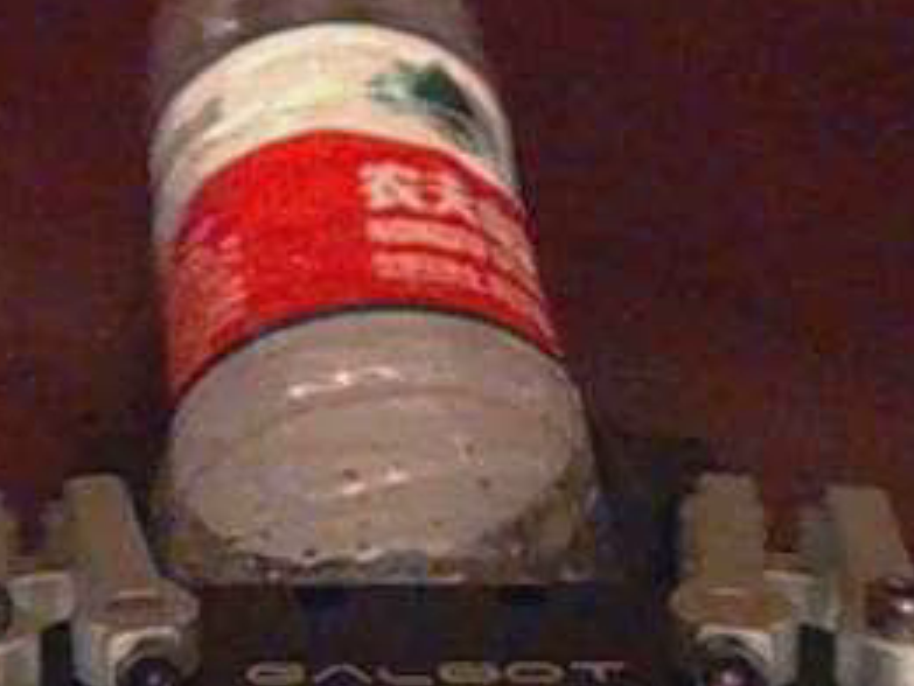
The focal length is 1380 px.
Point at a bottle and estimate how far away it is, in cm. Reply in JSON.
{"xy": [379, 428], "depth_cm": 16.3}
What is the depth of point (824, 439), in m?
0.251
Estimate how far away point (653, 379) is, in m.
0.254
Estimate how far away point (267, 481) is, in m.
0.163
